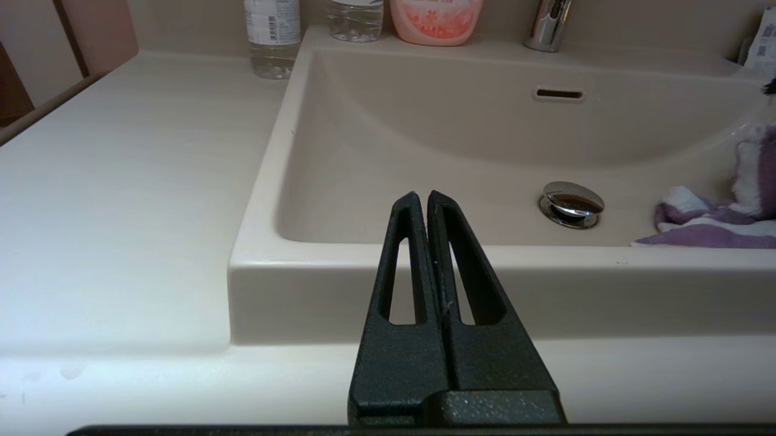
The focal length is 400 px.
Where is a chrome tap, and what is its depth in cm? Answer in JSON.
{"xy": [542, 41], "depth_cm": 48.7}
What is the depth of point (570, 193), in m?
0.432
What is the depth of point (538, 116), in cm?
47.1
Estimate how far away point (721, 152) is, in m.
0.476
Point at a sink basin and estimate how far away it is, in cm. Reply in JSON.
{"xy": [481, 120], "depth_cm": 46.7}
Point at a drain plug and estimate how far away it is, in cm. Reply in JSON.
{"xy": [572, 206], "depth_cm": 41.4}
